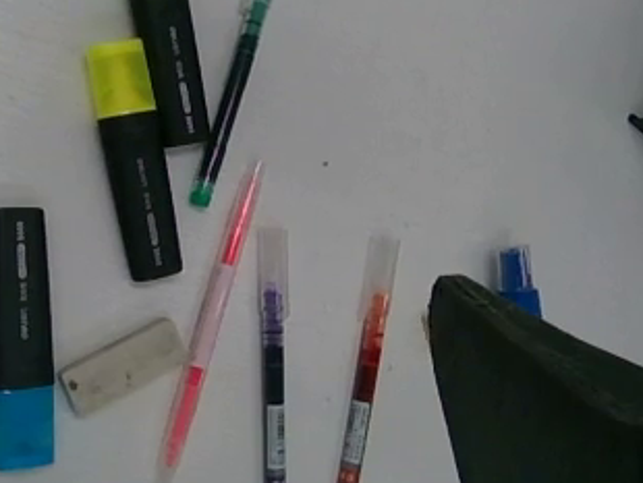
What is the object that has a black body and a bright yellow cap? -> It is a highlighter.
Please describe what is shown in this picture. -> The picture shows several pens, highlighters and an eraser scattered on a white surface, with a dark gripper finger visible at the lower right.
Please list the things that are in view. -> Highlighters, pens, an eraser, a partly hidden blue object, a white surface and a gripper finger.
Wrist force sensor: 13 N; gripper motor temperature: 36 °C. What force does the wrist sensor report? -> 13 N.
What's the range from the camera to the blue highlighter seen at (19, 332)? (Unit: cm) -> 31.3
